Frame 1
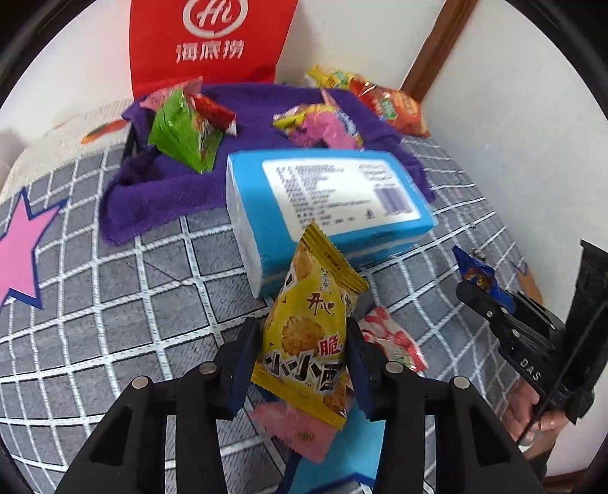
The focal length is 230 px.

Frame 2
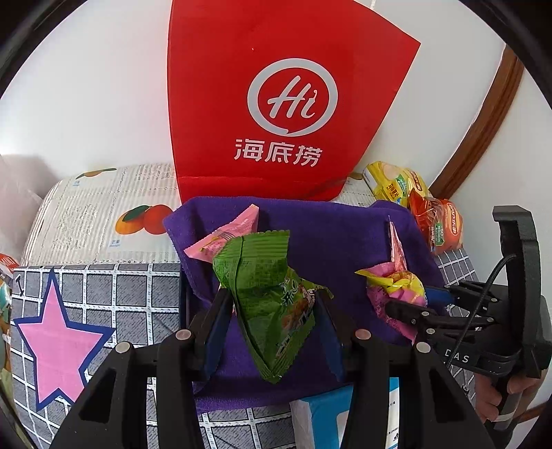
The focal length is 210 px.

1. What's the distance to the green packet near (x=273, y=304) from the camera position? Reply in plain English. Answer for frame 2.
Roughly 9.7 centimetres.
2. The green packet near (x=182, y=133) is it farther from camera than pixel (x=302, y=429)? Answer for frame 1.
Yes.
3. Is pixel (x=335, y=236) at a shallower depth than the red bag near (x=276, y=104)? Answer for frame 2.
No.
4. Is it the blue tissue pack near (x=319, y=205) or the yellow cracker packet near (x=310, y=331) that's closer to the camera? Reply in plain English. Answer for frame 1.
The yellow cracker packet, it seems.
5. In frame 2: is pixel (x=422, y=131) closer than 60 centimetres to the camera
Yes.
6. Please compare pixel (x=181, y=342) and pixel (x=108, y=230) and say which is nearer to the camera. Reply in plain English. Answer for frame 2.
Pixel (x=181, y=342) is the nearer one.
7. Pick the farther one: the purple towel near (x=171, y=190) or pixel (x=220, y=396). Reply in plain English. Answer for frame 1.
Probably the purple towel near (x=171, y=190).
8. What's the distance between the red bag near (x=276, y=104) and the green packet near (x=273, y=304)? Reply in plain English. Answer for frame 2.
Straight line: 16.7 centimetres.
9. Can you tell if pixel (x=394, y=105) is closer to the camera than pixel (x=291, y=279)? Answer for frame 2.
No.
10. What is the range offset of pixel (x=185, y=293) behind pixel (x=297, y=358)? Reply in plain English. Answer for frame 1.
Something like 5.4 centimetres.
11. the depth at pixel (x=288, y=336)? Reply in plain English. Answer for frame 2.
Approximately 10.1 centimetres.
